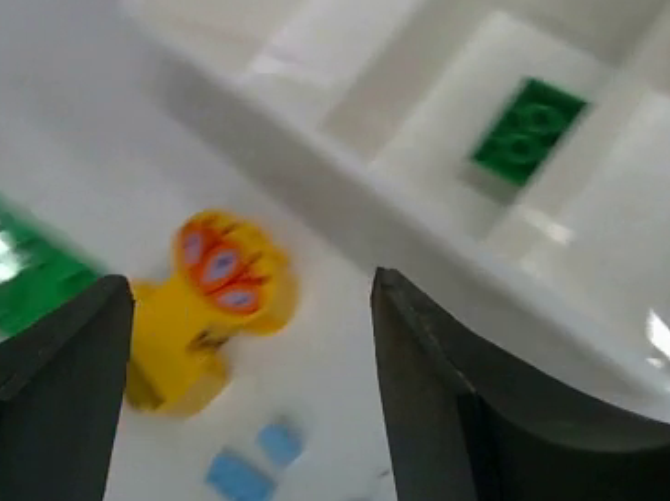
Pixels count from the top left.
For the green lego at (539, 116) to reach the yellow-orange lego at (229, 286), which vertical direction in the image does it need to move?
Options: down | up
down
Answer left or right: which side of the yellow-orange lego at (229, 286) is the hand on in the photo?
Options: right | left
right
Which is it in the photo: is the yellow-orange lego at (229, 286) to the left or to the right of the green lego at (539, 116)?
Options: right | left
left
